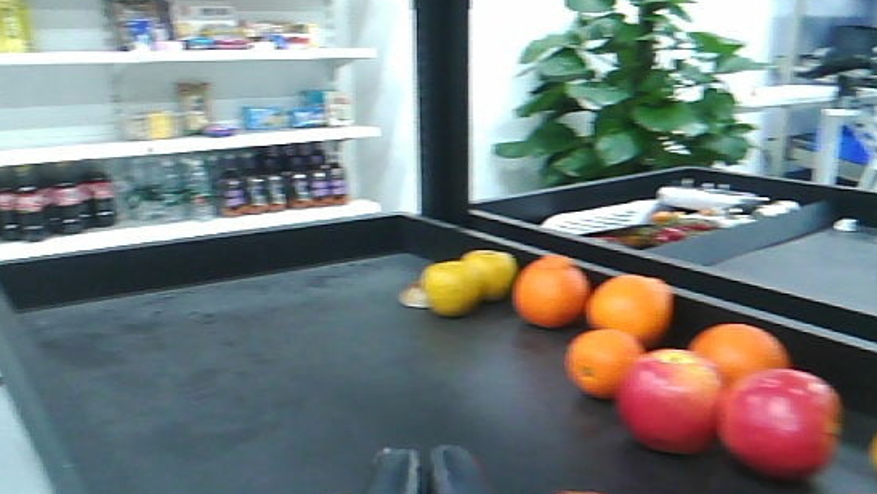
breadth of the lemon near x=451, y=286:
8.1 centimeters
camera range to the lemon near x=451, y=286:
106.5 centimeters
